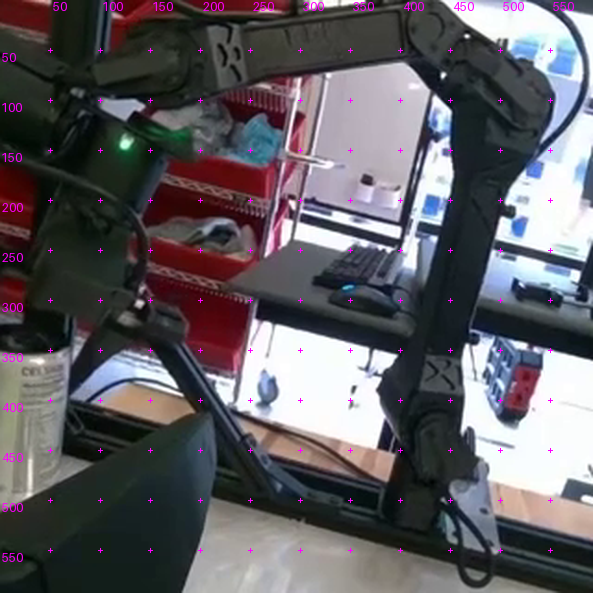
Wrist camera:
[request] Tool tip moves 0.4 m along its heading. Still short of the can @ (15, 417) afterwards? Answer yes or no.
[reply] no
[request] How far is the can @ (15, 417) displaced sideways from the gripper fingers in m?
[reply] 0.241 m to the left
